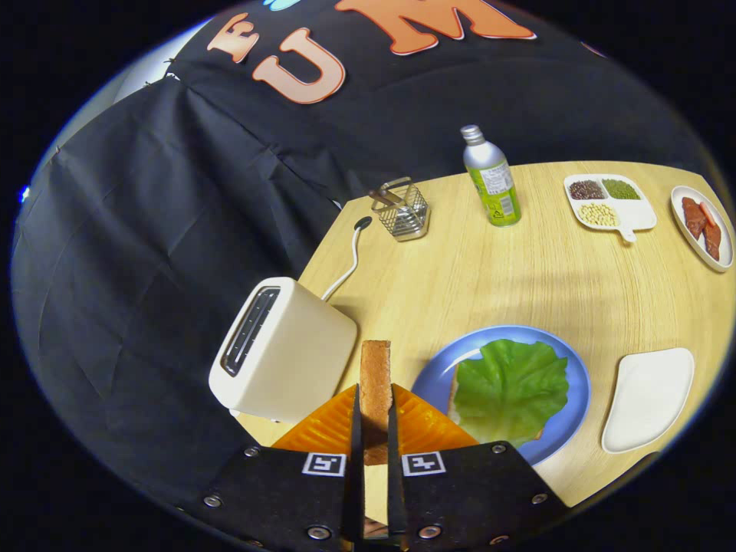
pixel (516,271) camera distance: 0.312 m
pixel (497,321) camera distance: 0.287 m
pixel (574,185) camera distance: 0.309 m
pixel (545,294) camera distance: 0.264 m
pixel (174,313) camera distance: 0.703 m
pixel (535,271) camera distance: 0.292 m
